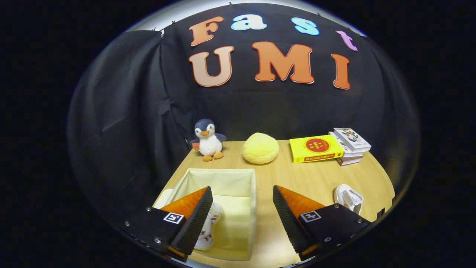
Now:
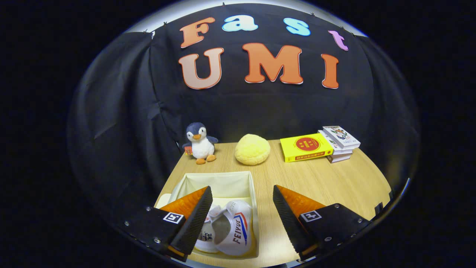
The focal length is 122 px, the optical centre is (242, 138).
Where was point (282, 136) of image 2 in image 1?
[292, 136]
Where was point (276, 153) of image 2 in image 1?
[285, 154]
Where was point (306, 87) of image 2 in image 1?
[317, 87]
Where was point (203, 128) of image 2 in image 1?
[211, 125]
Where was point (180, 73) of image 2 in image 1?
[191, 71]
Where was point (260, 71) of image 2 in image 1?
[271, 69]
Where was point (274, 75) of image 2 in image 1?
[285, 74]
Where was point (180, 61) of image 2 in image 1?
[190, 59]
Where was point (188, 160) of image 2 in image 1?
[195, 157]
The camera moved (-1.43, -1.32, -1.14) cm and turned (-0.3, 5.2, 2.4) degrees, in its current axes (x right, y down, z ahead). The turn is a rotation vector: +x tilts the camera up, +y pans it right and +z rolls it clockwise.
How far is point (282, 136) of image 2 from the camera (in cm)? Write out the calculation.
In image 1: (292, 136)
Lens distortion: small
Without the rotation = (292, 136) rotated by (0.3, -5.2, -2.4) degrees = (279, 134)
Disparity in x = 279 - 282 = -3 px, too small to triangulate
Depth by eye ~ 83.4 cm
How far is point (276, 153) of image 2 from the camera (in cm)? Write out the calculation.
In image 1: (285, 154)
Lens distortion: small
Without the rotation = (285, 154) rotated by (0.3, -5.2, -2.4) degrees = (273, 151)
Disparity in x = 273 - 276 = -3 px, too small to triangulate
Depth by eye ~ 64.4 cm
